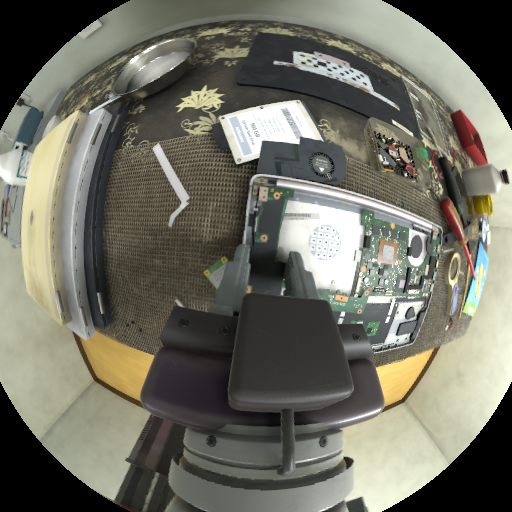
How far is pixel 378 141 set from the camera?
0.483ft

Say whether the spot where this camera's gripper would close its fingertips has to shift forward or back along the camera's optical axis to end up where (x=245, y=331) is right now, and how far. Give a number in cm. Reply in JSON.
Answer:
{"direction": "back", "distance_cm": 11.5}

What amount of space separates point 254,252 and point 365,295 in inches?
5.34

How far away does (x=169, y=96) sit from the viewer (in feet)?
0.48

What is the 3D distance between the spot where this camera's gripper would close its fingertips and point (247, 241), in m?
0.03

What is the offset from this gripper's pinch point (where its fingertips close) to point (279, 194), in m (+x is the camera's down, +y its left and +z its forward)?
(-0.061, -0.011, -0.006)

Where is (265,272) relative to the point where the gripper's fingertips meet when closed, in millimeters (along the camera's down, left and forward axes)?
(11, 2, 4)

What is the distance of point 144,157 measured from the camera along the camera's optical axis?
16.0cm

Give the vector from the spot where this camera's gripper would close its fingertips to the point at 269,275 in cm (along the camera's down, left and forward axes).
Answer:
(1.4, -0.2, 0.4)

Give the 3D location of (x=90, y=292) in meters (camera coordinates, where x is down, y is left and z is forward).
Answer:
(0.052, 0.236, 0.160)

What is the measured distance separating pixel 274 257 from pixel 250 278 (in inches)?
1.19

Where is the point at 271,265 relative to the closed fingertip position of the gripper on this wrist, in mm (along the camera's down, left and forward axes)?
(5, -4, 3)

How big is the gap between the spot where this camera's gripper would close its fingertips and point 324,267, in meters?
0.06

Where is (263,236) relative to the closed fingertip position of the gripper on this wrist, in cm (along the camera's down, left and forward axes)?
(-2.2, 0.4, -0.1)

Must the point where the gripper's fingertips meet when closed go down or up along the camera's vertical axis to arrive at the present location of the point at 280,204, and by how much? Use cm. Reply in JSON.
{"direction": "up", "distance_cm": 5.2}

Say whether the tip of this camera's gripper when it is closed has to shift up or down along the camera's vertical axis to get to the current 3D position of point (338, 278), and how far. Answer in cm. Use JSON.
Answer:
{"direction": "down", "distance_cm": 2.0}

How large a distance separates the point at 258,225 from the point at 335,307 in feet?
0.39

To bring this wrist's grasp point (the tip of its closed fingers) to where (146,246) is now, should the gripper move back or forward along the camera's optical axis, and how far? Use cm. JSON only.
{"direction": "forward", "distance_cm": 1.9}

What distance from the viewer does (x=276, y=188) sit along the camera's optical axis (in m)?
0.15

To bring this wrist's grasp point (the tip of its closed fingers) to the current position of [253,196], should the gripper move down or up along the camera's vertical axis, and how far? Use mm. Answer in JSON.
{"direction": "up", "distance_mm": 61}
